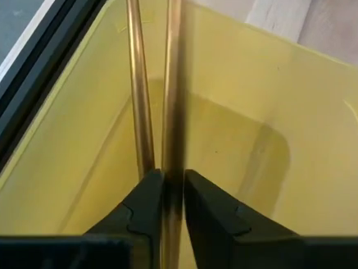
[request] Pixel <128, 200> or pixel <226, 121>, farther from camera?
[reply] pixel <226, 121>
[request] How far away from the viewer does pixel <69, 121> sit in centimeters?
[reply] 16.0cm
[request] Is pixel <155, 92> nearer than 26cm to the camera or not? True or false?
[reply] true
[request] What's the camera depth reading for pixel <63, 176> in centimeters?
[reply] 15.1cm
